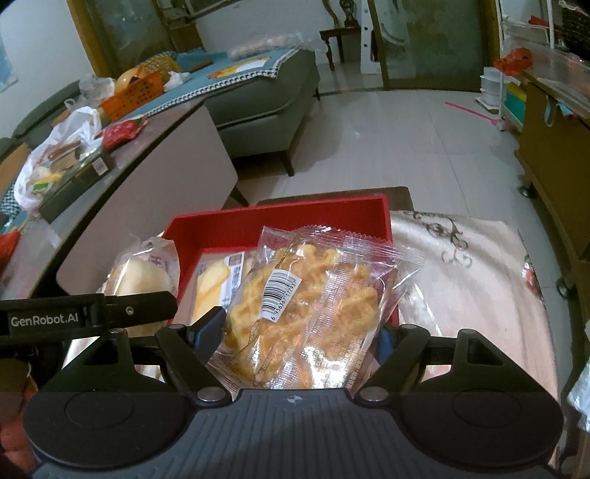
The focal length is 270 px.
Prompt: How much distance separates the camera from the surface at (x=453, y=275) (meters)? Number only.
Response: 0.272

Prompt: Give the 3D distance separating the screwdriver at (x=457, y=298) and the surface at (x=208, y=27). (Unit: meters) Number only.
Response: not in frame

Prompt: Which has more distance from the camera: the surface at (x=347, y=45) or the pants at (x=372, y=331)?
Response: pants not visible

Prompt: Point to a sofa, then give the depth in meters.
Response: (x=258, y=96), 0.723 metres

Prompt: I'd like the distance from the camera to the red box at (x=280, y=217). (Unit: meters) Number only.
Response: 0.330

